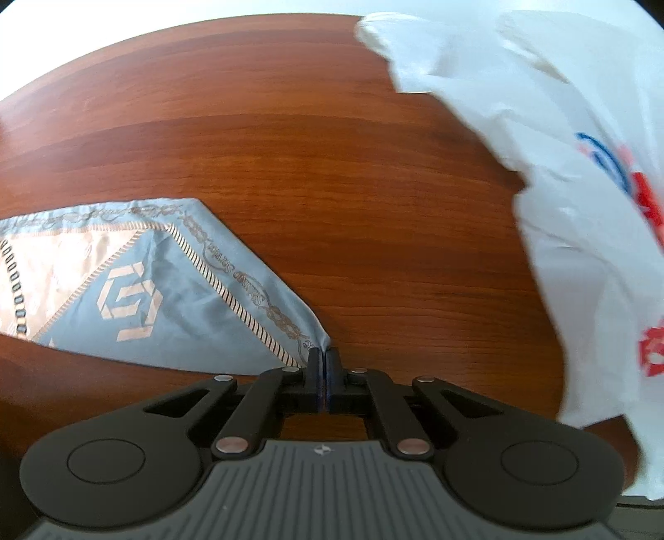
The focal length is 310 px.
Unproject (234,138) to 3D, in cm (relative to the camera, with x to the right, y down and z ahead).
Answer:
(-7.7, -12.1, 23.0)

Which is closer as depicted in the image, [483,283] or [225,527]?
[225,527]

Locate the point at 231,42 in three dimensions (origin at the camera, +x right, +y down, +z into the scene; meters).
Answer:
(-0.133, -0.337, 0.320)

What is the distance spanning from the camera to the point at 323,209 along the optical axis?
0.204 m

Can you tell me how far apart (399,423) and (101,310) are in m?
0.195

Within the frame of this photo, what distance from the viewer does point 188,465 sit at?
0.048 metres

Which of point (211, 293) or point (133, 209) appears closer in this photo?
point (211, 293)

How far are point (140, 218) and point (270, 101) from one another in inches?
6.38

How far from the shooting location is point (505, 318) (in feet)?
0.595

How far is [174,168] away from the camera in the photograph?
21.5cm

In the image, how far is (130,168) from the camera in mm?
214

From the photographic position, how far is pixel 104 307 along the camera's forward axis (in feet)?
0.548

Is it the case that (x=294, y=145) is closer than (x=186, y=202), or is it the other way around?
(x=186, y=202)

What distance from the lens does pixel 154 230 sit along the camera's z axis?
191 millimetres

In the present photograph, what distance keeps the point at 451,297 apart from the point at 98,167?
31.8 cm

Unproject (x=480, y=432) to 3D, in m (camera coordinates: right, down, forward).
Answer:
(0.035, 0.034, 0.058)

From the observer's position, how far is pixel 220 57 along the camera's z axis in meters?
0.299

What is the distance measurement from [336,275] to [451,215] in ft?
0.328

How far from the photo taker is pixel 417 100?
0.270m

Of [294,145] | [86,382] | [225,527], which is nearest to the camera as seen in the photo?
[225,527]

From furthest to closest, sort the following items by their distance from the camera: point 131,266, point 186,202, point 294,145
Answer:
point 294,145 > point 186,202 > point 131,266

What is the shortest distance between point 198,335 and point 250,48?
37.0 centimetres

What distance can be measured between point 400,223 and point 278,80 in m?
0.211
